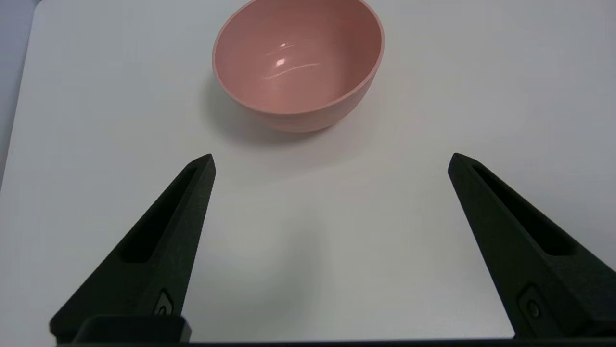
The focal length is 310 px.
| estimated 3D distance, the point at x=413, y=153 to the point at x=145, y=273 (centimetres) | 25.9 |
| depth of the point at x=30, y=264 (centimetres) | 29.0 |
| dist the point at x=56, y=18 to the point at x=141, y=59 (centimetres) | 18.8 |
| the point at x=285, y=137 depth (centimetres) | 31.4 |
| Euclidean the point at x=352, y=202–the point at x=30, y=264 (centimetres) | 30.9 |
| farther object (the point at x=145, y=273 | the point at x=141, y=59) | point at x=141, y=59 |
